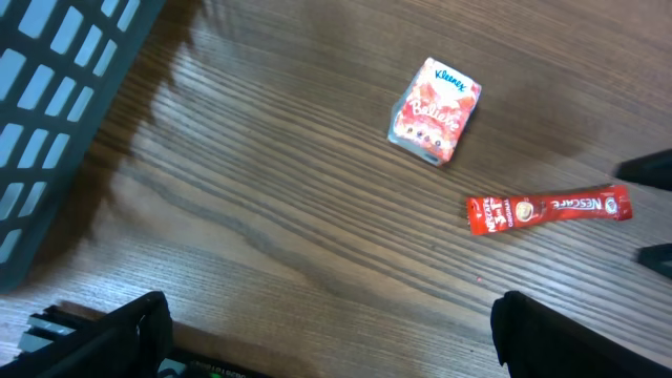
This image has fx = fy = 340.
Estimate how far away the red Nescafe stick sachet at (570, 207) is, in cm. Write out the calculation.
True size ≈ 15.2 cm
Endpoints: (467, 216), (630, 202)
Size in the image = √((630 − 467)² + (216 − 202)²) = 164 px
Distance from the camera = focal length × true size / size in the image = 340 × 15.2 / 164 = 31.5 cm
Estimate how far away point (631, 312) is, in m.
0.32
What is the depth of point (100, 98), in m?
0.26
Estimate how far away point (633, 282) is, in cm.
32.0
